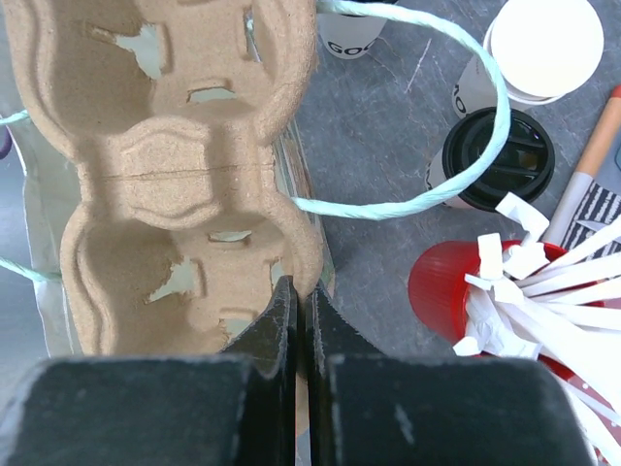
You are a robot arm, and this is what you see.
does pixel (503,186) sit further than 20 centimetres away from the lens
Yes.
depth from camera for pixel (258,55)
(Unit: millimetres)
Somewhere near 152 millimetres.
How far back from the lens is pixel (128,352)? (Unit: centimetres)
Estimated at 15.4 centimetres.
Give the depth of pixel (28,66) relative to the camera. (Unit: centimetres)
The camera is 12.5 centimetres from pixel (28,66).
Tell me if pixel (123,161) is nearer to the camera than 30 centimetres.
Yes.
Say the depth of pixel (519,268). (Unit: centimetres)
About 21.4 centimetres.
